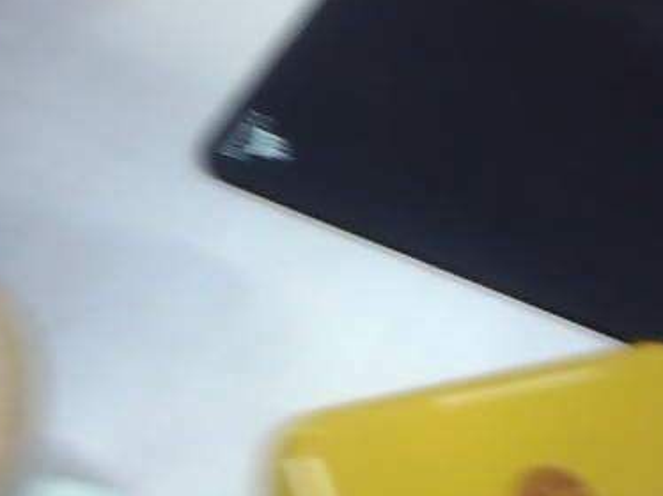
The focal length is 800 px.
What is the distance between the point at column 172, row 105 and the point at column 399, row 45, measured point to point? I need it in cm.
roughly 11.1cm

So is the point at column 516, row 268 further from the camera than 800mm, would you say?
nope

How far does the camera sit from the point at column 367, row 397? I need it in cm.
roughly 27.6cm

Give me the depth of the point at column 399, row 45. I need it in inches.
roughly 15.2in

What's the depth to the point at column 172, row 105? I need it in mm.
roughly 355mm

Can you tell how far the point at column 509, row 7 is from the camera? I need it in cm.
roughly 41.1cm

